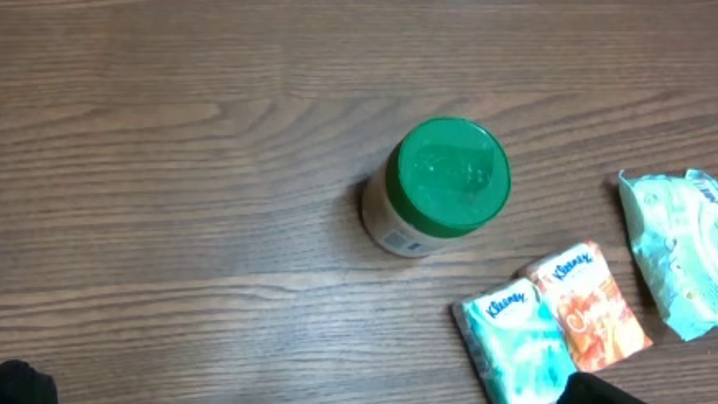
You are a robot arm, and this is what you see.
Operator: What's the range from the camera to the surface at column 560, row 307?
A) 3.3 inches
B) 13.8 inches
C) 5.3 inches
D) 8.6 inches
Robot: B
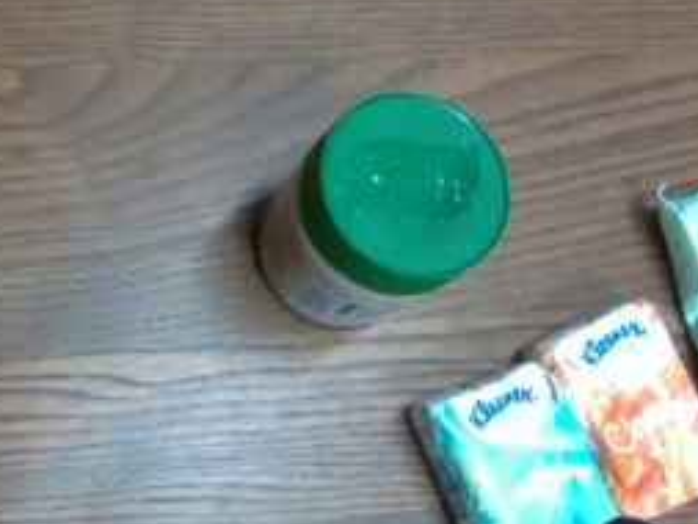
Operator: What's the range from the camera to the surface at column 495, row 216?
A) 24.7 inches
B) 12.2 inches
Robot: B
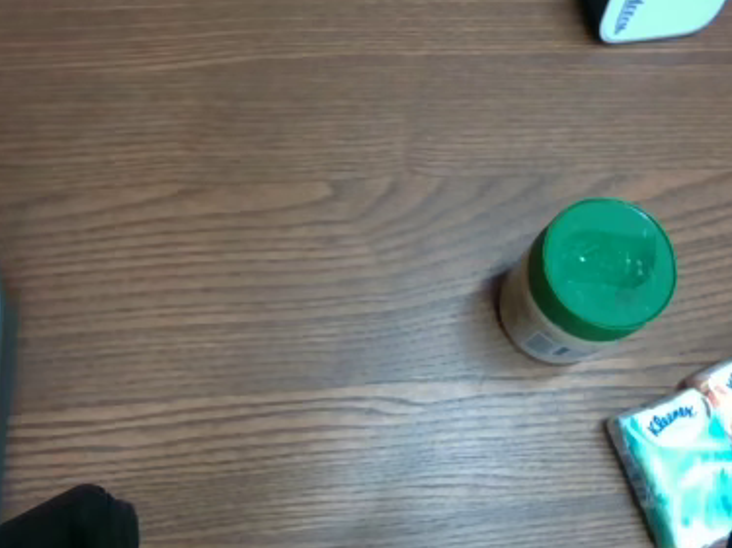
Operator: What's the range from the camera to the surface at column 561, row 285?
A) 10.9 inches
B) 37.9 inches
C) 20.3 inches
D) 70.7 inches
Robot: A
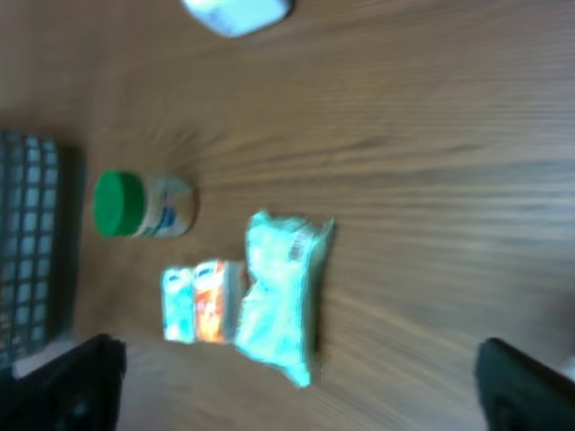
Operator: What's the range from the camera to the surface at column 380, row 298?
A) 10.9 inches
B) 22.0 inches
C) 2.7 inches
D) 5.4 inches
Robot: A
